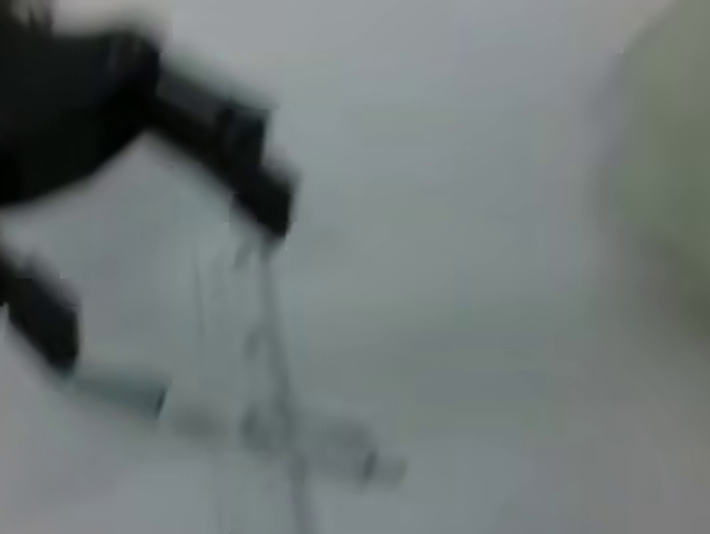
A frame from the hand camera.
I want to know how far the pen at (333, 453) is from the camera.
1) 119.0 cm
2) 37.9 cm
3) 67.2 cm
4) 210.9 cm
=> 2) 37.9 cm
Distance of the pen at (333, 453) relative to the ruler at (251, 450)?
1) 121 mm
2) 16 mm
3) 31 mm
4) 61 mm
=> 3) 31 mm
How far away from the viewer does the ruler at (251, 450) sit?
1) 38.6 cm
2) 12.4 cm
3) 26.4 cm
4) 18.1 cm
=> 1) 38.6 cm
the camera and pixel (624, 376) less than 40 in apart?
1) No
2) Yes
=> 2) Yes
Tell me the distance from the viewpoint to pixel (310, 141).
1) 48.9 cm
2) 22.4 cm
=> 1) 48.9 cm
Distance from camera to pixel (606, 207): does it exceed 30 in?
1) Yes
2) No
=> 2) No
